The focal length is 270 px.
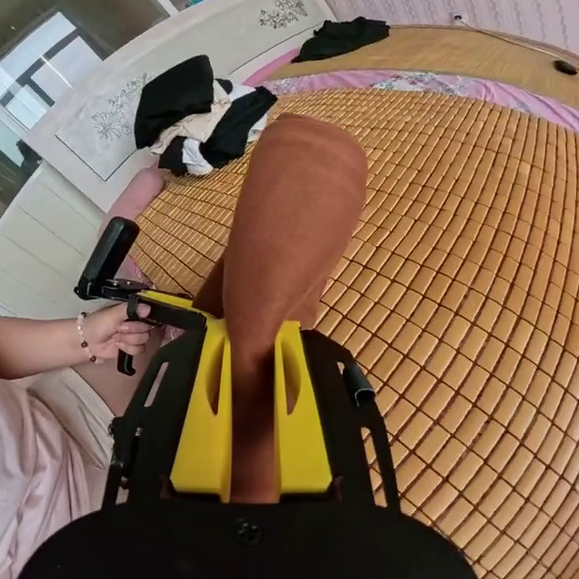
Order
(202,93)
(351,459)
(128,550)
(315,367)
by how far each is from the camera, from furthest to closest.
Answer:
(202,93) > (315,367) > (351,459) > (128,550)

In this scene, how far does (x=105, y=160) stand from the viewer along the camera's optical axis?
0.978 meters

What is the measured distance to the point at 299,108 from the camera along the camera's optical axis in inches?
29.78

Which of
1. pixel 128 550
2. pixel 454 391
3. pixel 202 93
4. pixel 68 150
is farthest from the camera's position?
pixel 68 150

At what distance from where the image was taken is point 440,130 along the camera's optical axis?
47.4 cm

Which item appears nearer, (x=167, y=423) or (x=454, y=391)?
(x=167, y=423)

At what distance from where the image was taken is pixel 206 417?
0.069 m

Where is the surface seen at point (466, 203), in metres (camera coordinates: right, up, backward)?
(0.270, 0.133, -0.364)

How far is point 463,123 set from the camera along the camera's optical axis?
46.4cm

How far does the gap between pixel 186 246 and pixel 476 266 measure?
1.741 feet

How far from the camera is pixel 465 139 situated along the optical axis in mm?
437

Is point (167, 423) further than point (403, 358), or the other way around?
point (403, 358)

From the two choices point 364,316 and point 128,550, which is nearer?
point 128,550

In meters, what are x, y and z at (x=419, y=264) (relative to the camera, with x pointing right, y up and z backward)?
(0.172, 0.035, -0.344)

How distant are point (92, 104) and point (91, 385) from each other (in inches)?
47.14

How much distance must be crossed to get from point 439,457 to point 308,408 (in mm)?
238

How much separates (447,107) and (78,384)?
3.087 feet

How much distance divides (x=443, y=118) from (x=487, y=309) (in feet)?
1.522

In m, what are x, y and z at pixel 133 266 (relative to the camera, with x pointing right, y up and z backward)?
(-0.401, 0.068, -0.636)

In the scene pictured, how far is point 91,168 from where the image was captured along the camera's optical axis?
3.155 ft

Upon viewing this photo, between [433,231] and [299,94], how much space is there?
0.771 meters

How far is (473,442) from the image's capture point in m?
0.212

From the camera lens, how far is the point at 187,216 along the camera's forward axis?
0.638m
